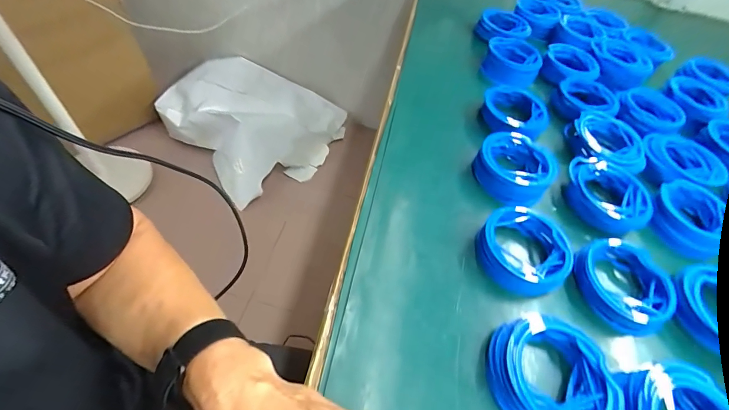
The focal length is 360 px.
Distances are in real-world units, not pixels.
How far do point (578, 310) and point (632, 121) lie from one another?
1.231ft

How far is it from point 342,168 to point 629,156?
3.767 feet

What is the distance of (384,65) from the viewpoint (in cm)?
141.7

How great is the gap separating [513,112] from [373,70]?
3.217 ft

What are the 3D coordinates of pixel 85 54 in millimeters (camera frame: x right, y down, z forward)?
(-915, -495, 1168)

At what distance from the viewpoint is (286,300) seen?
1348 millimetres

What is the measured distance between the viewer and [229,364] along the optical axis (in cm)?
25.9

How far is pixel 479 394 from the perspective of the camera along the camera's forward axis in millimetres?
318

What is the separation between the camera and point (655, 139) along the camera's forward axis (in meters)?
0.564

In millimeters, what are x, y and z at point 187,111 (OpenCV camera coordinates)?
(-640, -337, 1284)

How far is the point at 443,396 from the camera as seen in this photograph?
310 mm

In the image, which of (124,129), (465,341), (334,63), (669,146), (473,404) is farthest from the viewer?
(334,63)

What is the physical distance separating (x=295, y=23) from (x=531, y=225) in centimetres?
131.5

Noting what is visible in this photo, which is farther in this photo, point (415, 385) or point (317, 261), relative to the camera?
point (317, 261)

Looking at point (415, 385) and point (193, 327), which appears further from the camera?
point (415, 385)

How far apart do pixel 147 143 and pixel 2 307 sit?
1.353 metres

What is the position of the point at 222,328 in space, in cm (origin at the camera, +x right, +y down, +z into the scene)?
(-11.7, 10.2, 29.3)

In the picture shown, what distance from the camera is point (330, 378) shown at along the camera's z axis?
300 millimetres

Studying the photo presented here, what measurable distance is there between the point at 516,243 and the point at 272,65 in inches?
58.45

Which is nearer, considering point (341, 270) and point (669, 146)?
point (341, 270)

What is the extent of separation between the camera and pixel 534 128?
53.0cm

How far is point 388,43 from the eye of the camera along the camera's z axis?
1.292m

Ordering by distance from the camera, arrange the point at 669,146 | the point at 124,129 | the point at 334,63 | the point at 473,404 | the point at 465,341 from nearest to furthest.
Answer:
the point at 473,404
the point at 465,341
the point at 669,146
the point at 124,129
the point at 334,63
